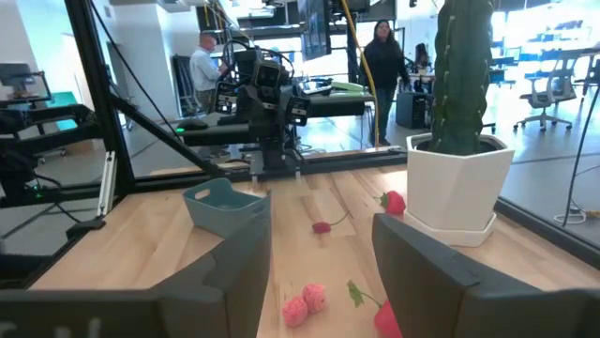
Q1. Which way should the gripper move sideways to back away from the red fruit at column 384, row 320, left or right, from the camera's view? Answer in JSON.
A1. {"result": "left"}

Q2. Cutting the print down the middle and keeping only the left piece, would you still have most of the white hexagonal pot at column 455, row 182? Answer in JSON.
A2. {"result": "no"}

Q3. For the white hexagonal pot at column 455, row 182 to be deleted by the crop, which half of the frame should be trimmed off, right or left? Answer in JSON.
A3. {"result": "right"}

